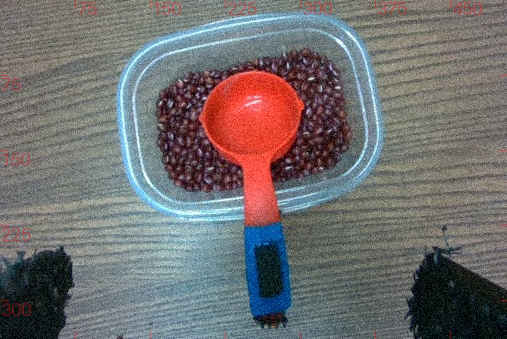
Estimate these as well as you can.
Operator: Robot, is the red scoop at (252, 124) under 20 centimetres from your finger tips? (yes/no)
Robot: Yes
